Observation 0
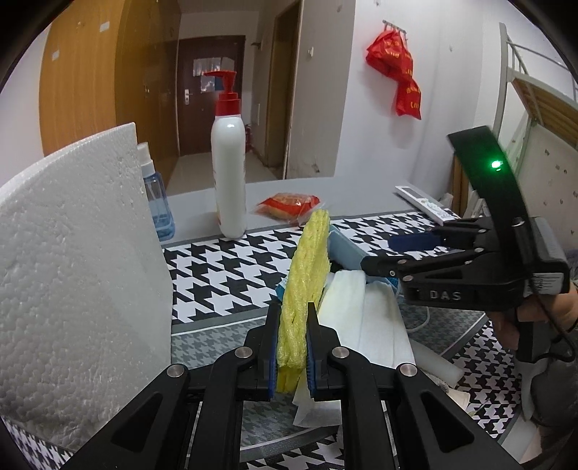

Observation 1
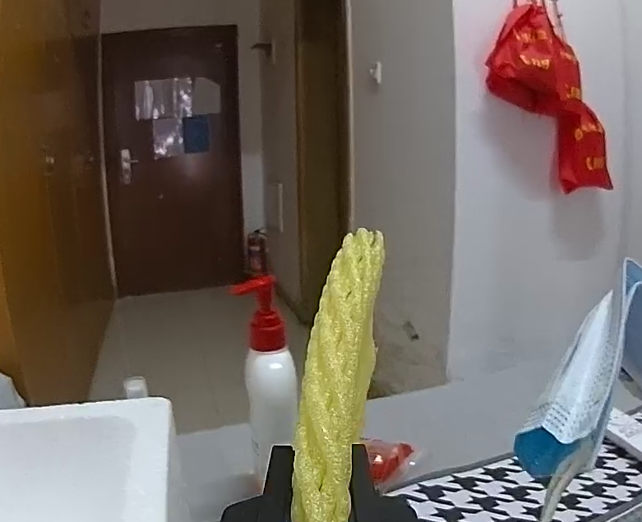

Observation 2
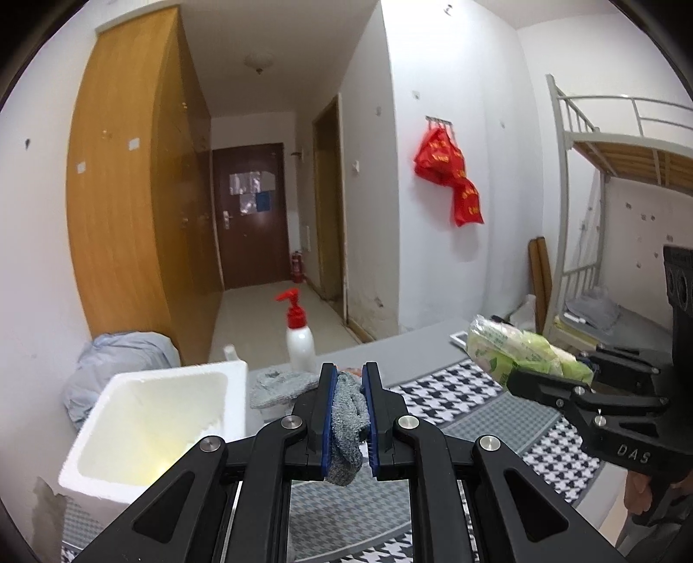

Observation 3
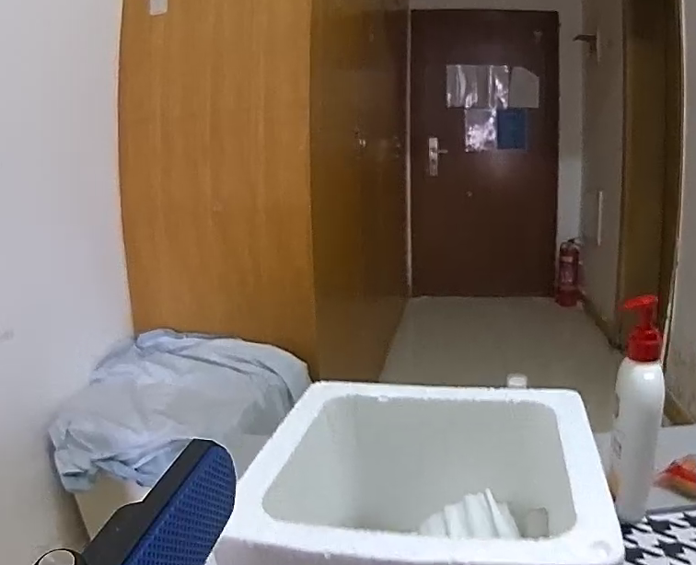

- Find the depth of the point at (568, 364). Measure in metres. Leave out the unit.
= 2.68
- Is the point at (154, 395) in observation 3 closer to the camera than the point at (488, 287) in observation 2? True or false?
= true
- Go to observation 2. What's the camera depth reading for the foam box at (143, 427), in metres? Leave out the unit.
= 0.22
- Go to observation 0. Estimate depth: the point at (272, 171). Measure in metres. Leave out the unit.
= 2.58
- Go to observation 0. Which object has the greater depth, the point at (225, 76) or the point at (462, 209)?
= point at (462, 209)
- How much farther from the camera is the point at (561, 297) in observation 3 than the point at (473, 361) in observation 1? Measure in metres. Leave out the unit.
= 2.10
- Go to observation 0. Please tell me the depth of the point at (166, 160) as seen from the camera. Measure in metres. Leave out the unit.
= 2.13
